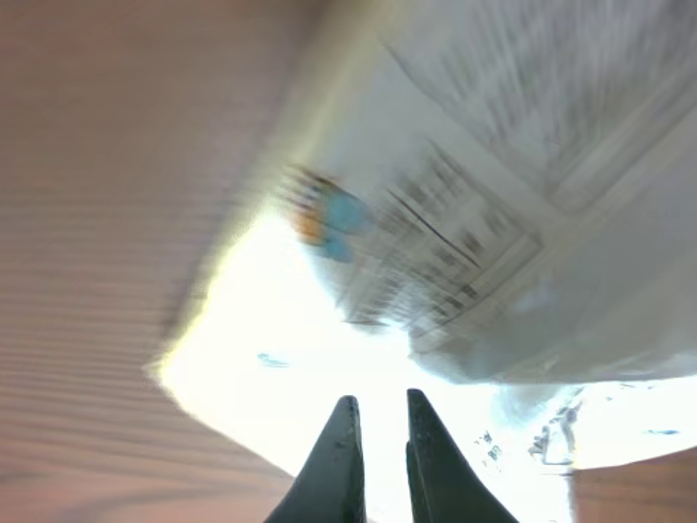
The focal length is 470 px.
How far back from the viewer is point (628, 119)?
10.5 cm

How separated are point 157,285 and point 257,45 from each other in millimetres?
78

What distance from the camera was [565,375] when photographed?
0.139 metres

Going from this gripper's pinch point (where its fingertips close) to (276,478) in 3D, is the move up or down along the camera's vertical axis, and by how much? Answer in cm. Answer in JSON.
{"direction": "down", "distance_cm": 5.0}

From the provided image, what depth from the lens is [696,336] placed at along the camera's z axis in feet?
0.416

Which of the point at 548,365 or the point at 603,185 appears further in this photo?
the point at 548,365

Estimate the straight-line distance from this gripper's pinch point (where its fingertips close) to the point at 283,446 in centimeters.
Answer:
9.0

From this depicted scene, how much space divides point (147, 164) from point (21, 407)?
4.94 inches

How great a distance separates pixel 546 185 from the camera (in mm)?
116

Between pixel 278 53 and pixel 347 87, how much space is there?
0.018 meters

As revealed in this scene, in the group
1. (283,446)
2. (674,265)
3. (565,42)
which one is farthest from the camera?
(283,446)

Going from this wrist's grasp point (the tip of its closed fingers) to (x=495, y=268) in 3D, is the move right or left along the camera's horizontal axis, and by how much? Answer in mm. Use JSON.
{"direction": "right", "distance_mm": 37}

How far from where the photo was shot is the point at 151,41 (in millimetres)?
111

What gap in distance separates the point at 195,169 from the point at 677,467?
175 millimetres

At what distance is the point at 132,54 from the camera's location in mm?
113

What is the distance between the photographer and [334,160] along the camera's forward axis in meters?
0.121

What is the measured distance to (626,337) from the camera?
130 mm

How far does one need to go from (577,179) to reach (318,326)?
0.083 metres

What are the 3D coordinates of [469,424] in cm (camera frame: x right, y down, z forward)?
(4.0, 5.3, 15.1)

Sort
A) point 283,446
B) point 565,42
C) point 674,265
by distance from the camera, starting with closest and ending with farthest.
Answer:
point 565,42, point 674,265, point 283,446

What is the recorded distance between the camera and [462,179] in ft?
0.389

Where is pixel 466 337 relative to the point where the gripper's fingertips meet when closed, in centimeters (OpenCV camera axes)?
(3.2, -1.2, 4.5)

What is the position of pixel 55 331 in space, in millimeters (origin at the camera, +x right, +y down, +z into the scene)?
(-99, 24, 163)

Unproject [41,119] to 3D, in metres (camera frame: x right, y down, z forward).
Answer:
(-0.080, -0.037, 0.125)

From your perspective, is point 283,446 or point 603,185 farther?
point 283,446

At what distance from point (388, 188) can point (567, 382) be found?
0.081 metres

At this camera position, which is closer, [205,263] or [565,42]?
[565,42]
